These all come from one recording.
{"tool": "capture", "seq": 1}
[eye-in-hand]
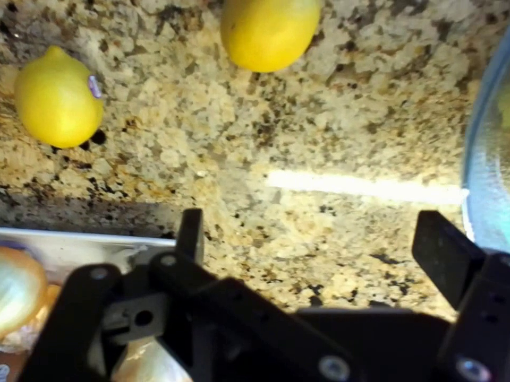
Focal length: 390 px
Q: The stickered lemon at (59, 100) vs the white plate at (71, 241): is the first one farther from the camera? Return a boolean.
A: false
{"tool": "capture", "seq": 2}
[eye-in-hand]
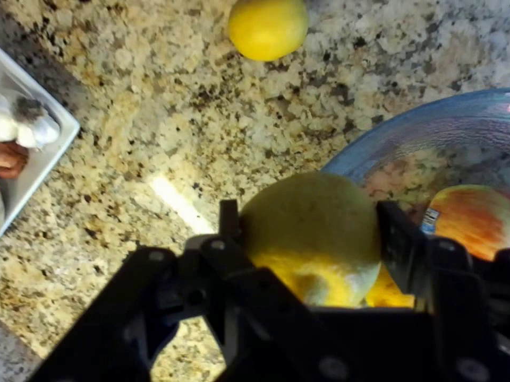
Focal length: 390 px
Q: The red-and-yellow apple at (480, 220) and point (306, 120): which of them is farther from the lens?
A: point (306, 120)
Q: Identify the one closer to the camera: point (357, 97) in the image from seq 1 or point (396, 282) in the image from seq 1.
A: point (357, 97) in the image from seq 1
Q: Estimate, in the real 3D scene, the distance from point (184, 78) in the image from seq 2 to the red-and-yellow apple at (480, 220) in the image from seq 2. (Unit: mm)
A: 267
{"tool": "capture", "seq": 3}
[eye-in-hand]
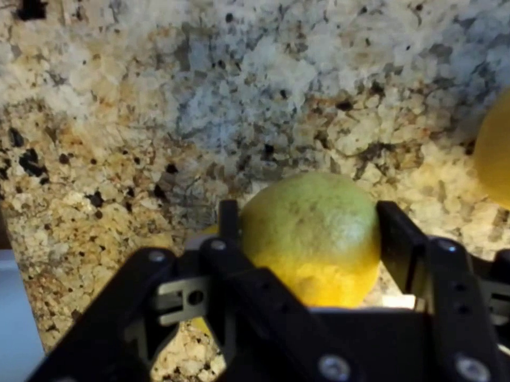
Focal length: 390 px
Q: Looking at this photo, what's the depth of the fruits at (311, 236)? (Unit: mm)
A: 145
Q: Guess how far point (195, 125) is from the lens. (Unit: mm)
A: 224
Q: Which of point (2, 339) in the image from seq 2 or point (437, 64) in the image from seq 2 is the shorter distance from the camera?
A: point (437, 64) in the image from seq 2
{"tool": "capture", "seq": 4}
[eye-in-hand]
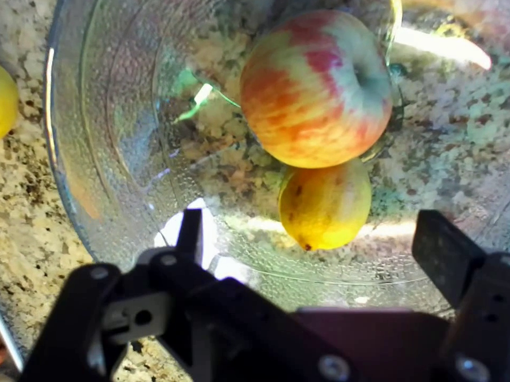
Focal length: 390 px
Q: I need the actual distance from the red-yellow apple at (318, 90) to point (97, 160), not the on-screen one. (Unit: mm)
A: 126
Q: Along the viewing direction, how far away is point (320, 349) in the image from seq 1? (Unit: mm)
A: 74
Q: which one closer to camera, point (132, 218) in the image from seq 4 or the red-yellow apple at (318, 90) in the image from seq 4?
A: red-yellow apple at (318, 90) in the image from seq 4
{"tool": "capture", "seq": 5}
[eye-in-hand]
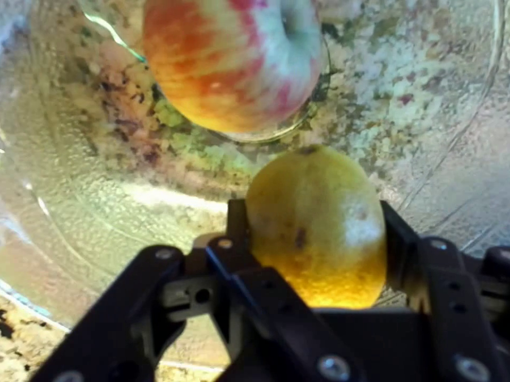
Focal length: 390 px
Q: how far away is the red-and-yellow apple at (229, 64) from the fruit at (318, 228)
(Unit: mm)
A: 69
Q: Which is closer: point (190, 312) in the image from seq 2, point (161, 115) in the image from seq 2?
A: point (190, 312) in the image from seq 2
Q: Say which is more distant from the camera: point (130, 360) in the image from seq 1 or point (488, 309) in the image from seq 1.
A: point (130, 360) in the image from seq 1
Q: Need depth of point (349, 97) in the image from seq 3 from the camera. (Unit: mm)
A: 204
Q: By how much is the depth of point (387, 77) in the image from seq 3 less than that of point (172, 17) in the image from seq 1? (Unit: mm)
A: 68
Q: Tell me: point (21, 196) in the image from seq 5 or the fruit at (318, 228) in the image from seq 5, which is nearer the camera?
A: fruit at (318, 228) in the image from seq 5
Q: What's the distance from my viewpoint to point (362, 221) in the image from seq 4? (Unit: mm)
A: 243
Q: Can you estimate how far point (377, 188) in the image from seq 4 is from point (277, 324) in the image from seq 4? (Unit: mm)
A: 229
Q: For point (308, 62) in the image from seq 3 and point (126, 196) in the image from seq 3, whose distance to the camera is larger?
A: point (126, 196) in the image from seq 3
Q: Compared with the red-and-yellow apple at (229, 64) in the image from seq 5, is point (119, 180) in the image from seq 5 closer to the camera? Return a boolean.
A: false
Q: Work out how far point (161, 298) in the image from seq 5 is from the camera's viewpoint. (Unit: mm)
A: 105
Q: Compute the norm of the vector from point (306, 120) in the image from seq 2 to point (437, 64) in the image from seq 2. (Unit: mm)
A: 115
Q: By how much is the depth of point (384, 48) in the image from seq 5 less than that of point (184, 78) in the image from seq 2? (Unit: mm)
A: 125
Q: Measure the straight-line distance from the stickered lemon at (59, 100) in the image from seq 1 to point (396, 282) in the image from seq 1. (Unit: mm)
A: 321
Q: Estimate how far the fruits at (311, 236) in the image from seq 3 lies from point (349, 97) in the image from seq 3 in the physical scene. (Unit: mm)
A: 93
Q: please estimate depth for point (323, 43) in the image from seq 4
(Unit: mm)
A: 180
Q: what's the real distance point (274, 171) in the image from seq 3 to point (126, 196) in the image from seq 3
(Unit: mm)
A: 97
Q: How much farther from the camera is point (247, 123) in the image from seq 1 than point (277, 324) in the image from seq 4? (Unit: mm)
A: 219
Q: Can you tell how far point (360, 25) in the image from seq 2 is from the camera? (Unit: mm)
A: 329
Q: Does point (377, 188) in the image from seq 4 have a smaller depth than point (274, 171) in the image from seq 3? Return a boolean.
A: false
